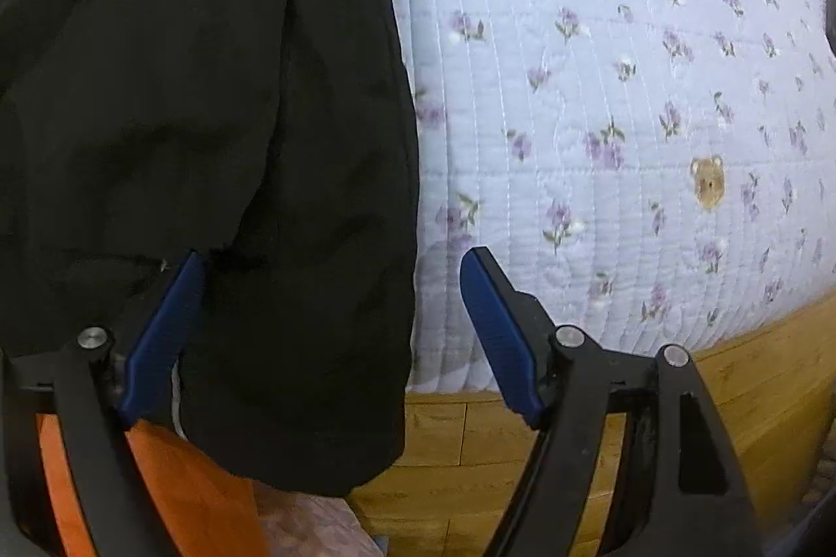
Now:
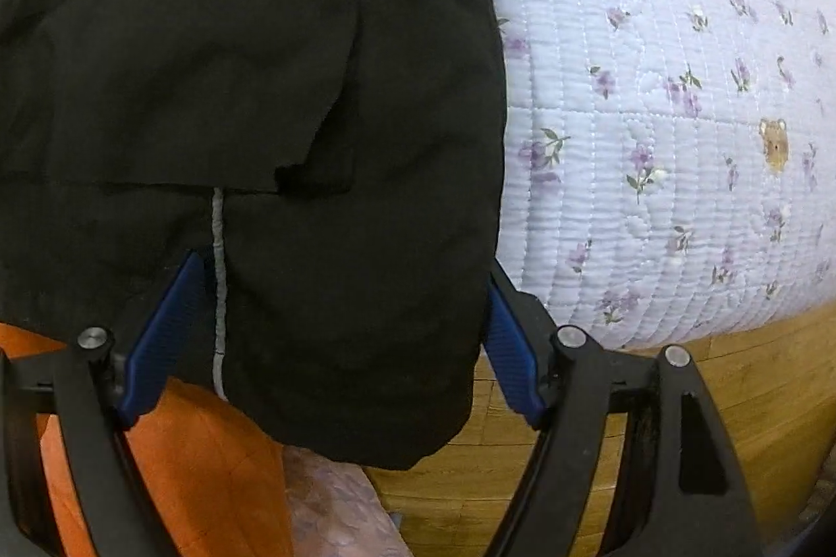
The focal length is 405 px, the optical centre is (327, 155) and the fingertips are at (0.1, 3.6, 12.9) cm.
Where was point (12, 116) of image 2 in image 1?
out of view
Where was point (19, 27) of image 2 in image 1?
out of view
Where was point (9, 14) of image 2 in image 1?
out of view
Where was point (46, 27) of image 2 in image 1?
[12, 96]
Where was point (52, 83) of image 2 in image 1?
[21, 153]
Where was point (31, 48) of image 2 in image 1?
[0, 116]
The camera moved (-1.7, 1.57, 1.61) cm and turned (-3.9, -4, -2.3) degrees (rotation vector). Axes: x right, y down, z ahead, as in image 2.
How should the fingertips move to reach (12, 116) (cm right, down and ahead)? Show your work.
Same point in image 1: out of view, so can't triangulate
Depth ≈ 13.8 cm
Right of the camera ≈ -13.9 cm
Down from the camera ≈ -1.7 cm
From the fingertips = (right, down, depth) - fingertips = (-13.9, -1.7, 13.8) - (0.1, 3.6, 12.9) = (-14.0, -5.3, 0.9) cm
Would the fingertips close on that exact spot? no
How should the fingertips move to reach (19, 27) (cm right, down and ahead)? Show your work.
Same point in image 1: out of view, so can't triangulate
Depth ≈ 14.0 cm
Right of the camera ≈ -14.3 cm
Down from the camera ≈ -5.9 cm
From the fingertips = (right, down, depth) - fingertips = (-14.3, -5.9, 14.0) - (0.1, 3.6, 12.9) = (-14.4, -9.5, 1.1) cm
Would the fingertips close on that exact spot? no
